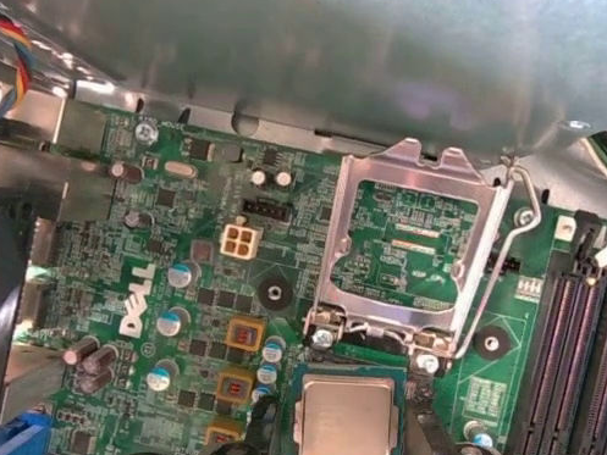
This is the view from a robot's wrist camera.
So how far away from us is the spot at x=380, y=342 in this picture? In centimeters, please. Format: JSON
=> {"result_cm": 16.2}
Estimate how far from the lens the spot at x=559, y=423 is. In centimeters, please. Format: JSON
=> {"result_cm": 15.5}
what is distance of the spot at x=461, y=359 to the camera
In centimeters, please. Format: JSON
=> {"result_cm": 16.3}
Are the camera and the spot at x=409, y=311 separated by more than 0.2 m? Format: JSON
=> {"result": false}
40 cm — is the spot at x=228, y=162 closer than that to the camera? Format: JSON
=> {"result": true}
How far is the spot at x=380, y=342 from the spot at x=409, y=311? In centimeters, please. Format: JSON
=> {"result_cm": 1.6}
